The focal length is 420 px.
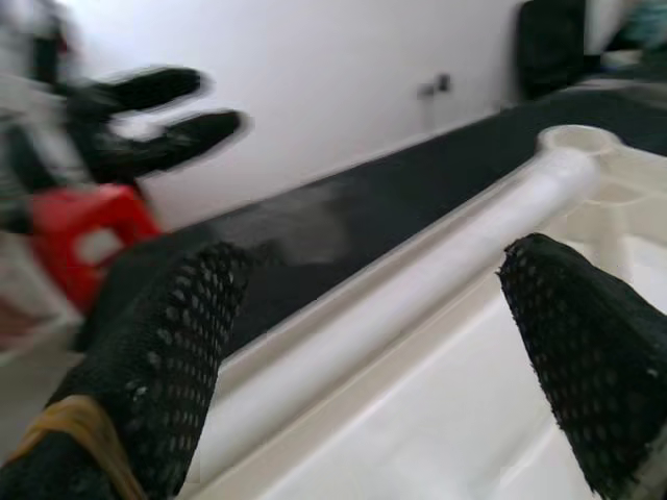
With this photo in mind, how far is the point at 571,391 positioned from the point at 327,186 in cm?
36.9

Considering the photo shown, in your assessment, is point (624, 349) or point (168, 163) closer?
point (624, 349)

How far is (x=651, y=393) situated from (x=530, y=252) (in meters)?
0.036

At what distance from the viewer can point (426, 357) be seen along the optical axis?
0.229 meters

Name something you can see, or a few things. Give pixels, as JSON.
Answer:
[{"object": "red stool", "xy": [83, 241]}]

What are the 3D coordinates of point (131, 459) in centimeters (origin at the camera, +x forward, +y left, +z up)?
(5.8, 2.8, -2.9)

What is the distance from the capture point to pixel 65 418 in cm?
5.4

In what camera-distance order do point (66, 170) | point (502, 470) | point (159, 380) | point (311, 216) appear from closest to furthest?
point (159, 380) → point (502, 470) → point (66, 170) → point (311, 216)

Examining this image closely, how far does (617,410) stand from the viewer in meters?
0.064

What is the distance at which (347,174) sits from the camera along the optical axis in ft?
1.454

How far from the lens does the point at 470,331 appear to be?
0.237 m

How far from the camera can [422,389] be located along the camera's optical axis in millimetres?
215

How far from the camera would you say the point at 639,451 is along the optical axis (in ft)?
0.199

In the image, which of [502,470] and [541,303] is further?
[502,470]

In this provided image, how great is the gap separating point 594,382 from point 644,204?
0.890 feet

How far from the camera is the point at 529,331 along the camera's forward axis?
3.50 inches

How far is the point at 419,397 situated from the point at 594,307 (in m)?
0.157

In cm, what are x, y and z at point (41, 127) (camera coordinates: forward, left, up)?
(25.0, 17.5, 7.0)
